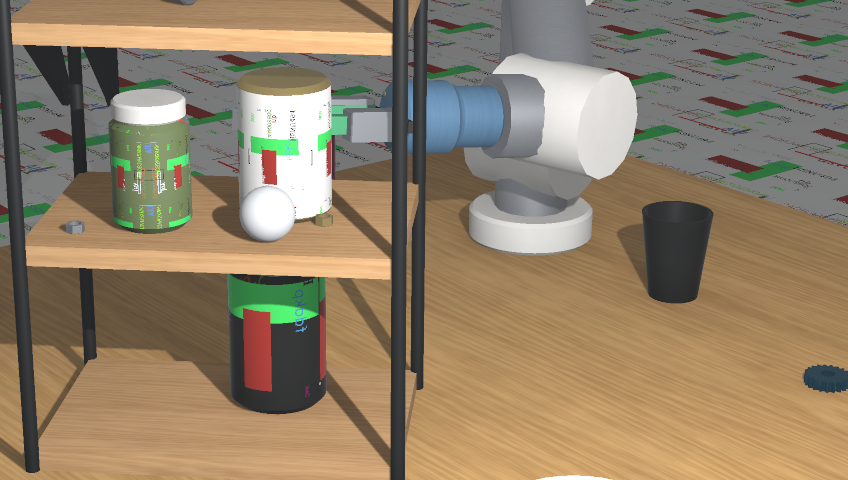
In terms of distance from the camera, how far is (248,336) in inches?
59.68

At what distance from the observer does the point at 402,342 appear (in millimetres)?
1409

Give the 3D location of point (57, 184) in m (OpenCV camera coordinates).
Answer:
(-0.818, -0.124, 4.156)

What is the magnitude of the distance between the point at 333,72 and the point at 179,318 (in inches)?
133.40

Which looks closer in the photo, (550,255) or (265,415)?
(265,415)

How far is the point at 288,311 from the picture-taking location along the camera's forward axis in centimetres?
150.4

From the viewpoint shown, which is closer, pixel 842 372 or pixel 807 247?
pixel 842 372

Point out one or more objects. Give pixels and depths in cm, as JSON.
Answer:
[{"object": "jar", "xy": [150, 161], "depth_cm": 141.5}]

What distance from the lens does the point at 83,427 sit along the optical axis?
1511 millimetres

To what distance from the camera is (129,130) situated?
4.626 feet

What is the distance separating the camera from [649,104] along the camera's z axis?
4.846 meters

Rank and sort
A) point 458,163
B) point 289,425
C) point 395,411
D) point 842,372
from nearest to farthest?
point 395,411, point 289,425, point 842,372, point 458,163

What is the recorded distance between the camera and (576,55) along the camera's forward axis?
176.1 cm

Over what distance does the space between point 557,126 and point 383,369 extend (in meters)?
0.276

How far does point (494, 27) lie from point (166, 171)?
430.1cm

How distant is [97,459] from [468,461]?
0.966ft

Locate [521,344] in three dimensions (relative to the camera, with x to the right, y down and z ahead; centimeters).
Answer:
(9.0, 9.7, 172.7)

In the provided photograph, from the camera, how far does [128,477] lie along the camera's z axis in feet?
4.803
